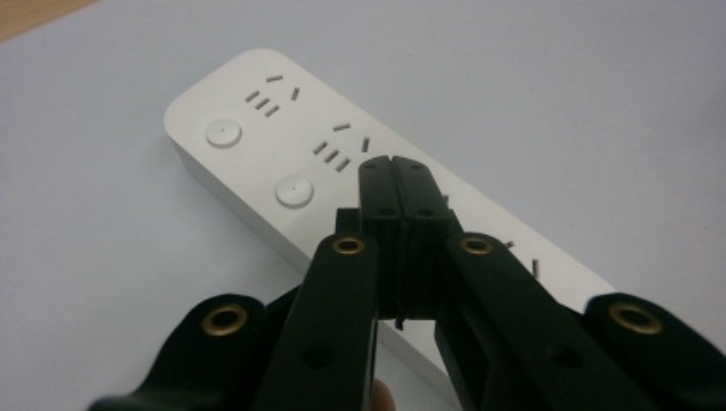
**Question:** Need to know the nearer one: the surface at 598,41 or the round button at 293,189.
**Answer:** the round button at 293,189

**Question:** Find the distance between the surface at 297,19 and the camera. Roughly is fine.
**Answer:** 24 centimeters

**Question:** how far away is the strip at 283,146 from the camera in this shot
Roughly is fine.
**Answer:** 16 centimeters

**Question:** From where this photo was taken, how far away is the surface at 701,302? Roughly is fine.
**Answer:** 17 centimeters

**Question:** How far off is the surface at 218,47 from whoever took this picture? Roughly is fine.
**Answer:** 22 centimeters

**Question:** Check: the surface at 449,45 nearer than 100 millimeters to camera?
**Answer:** no

